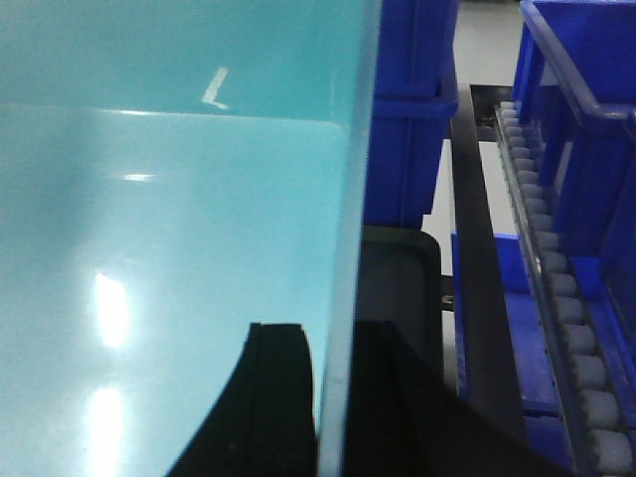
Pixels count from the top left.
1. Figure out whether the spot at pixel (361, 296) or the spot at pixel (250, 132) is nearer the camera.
The spot at pixel (250, 132).
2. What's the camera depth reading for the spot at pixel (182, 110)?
Around 23.9cm.
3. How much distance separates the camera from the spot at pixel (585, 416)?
Around 41.2cm.
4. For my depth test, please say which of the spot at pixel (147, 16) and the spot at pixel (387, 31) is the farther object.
The spot at pixel (387, 31).
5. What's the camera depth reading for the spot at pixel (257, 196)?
Around 21.8cm.
